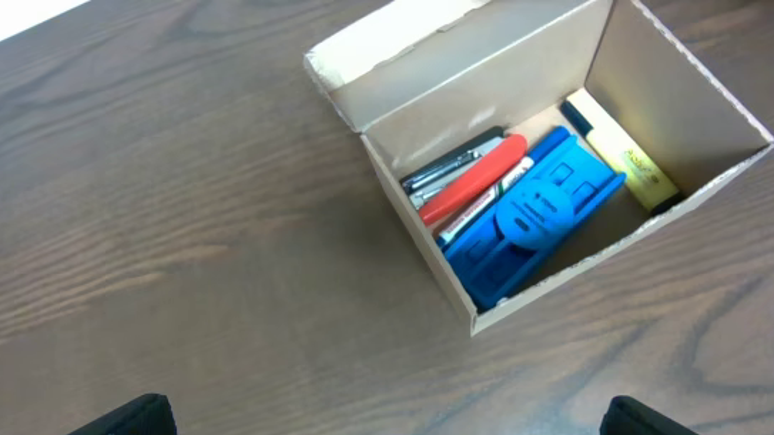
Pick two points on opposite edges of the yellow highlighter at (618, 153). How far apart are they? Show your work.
True span ≈ 2.7 cm
Endpoints: (607, 163), (634, 140)
Span in pixels = √((634 - 607)² + (163 - 140)²) = 35 px
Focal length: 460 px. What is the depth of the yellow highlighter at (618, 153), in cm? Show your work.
Distance from the camera = focal length × true span / span in pixels = 460 × 2.7 / 35 = 35.5 cm
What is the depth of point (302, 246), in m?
0.386
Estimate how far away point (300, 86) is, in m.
0.433
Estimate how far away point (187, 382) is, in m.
0.372
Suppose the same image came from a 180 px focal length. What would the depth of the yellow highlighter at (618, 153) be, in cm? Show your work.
Distance from the camera = focal length × true span / span in pixels = 180 × 2.7 / 35 = 13.9 cm
